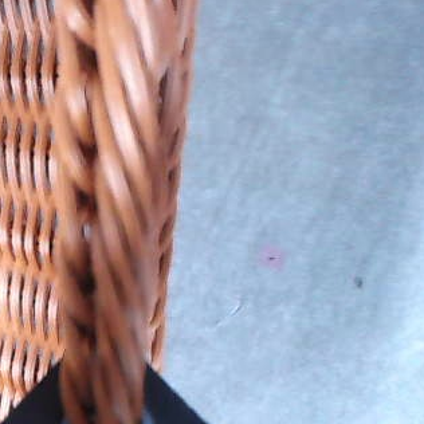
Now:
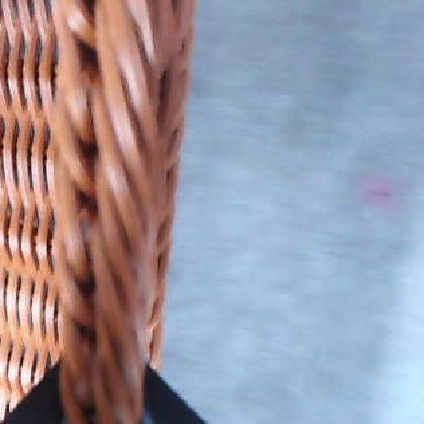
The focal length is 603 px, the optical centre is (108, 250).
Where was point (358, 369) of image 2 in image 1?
[259, 382]
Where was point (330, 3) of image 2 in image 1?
[239, 131]
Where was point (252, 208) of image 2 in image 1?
[186, 265]
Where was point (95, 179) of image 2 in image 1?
moved
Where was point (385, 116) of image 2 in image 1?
[274, 206]
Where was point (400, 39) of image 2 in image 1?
[283, 158]
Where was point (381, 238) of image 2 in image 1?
[273, 288]
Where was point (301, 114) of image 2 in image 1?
[220, 202]
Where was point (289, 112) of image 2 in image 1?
[211, 200]
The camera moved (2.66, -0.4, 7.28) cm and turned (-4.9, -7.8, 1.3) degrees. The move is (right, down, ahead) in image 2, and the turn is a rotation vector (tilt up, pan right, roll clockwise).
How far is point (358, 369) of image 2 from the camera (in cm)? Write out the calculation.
Match in image 1: (259, 382)
Lens distortion: small
Without the rotation = (259, 382) rotated by (4.9, 7.8, -1.3) degrees = (349, 329)
Disparity in y = 329 - 369 = -40 px
Pixels from centre = 329 - 250 = 79 px
Depth = (focal length * move down - pixels from centre * move ahead) / disparity = (603 * (-0.4) - 79 * 7.28) / (-40) = (-241.2 - 575.12) / (-40) = -816.32 / (-40) = 20.4 cm
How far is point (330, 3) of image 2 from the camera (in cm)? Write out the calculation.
Match in image 1: (239, 131)
Lens distortion: small
Without the rotation = (239, 131) rotated by (4.9, 7.8, -1.3) degrees = (329, 66)
Disparity in y = 66 - 3 = 63 px
Pixels from centre = 66 - 250 = -184 px
Depth = (focal length * move down - pixels from centre * move ahead) / disparity = (603 * (-0.4) - (-184) * 7.28) / 63 = (-241.2 - (-1339.52)) / 63 = 1098.32 / 63 = 17.4 cm
